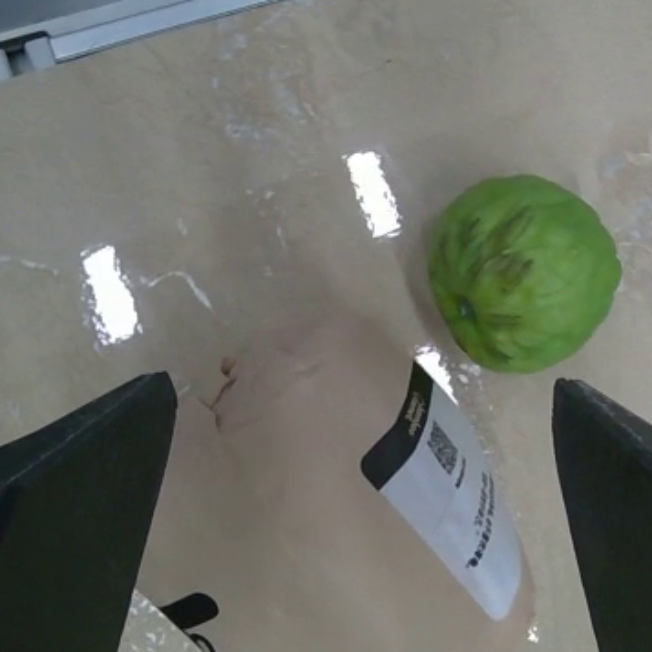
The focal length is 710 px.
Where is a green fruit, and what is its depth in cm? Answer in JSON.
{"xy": [523, 260], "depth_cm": 23.8}
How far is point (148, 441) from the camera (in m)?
0.137
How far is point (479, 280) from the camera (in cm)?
24.4
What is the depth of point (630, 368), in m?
0.319
